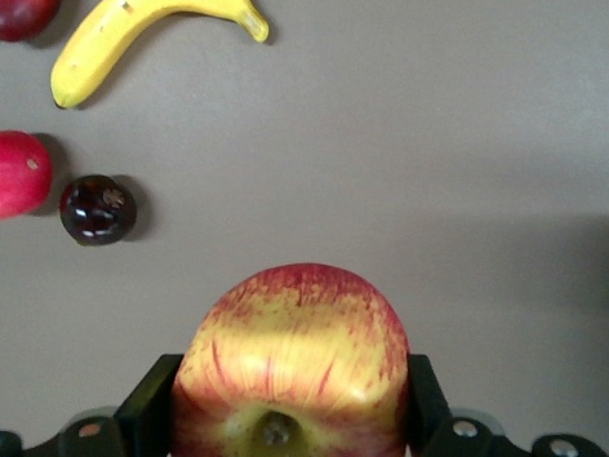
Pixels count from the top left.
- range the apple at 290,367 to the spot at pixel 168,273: 0.37 m
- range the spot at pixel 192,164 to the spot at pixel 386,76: 0.18 m
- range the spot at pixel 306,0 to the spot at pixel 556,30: 0.21 m
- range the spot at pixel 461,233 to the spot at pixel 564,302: 0.11 m
